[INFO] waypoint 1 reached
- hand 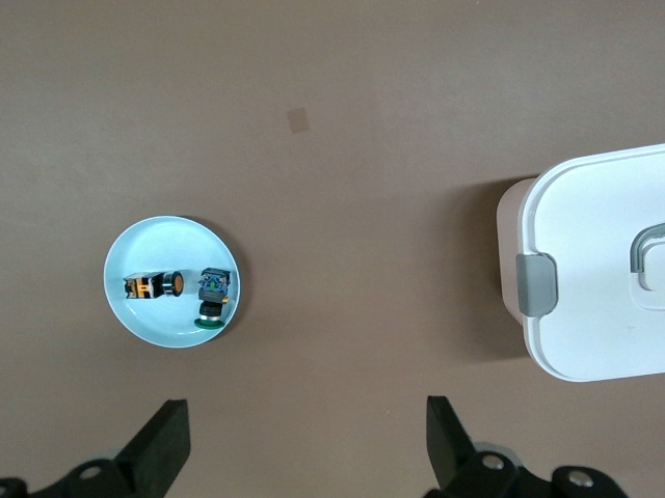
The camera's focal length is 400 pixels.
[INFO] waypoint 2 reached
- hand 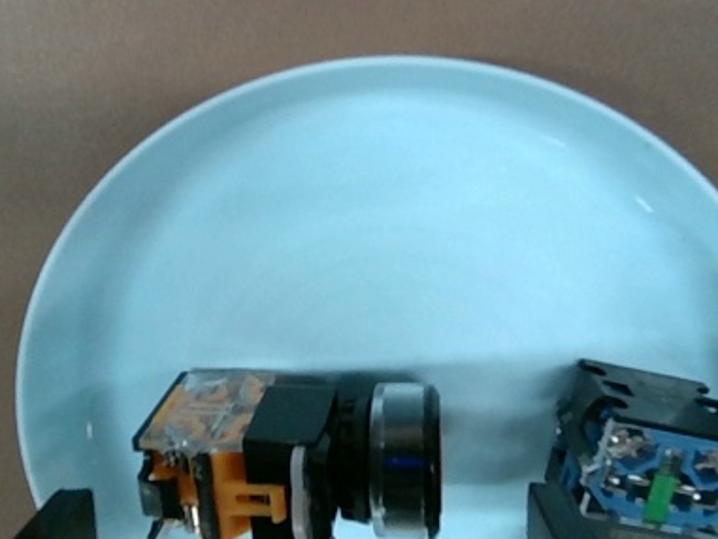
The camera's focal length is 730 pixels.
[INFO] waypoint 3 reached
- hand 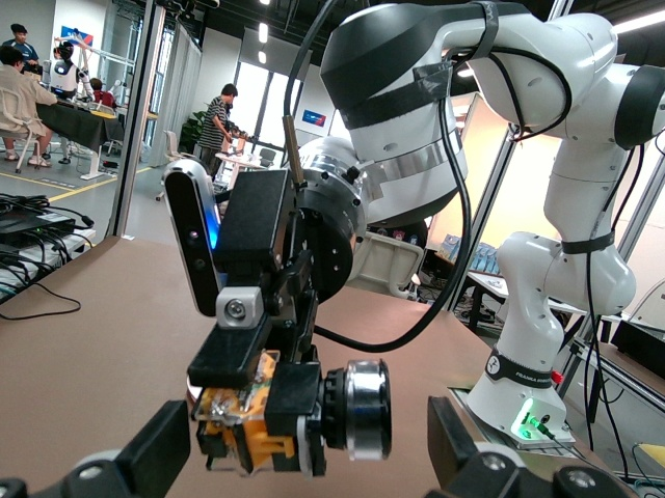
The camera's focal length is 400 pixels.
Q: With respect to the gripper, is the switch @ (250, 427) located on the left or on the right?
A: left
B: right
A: A
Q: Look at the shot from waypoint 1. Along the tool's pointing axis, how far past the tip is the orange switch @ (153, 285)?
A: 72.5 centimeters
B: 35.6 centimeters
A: B
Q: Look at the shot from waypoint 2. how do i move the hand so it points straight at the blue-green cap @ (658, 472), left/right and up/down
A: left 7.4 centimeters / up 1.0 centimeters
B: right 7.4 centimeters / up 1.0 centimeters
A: B
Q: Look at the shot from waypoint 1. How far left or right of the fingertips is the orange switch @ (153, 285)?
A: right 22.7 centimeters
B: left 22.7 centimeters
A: B
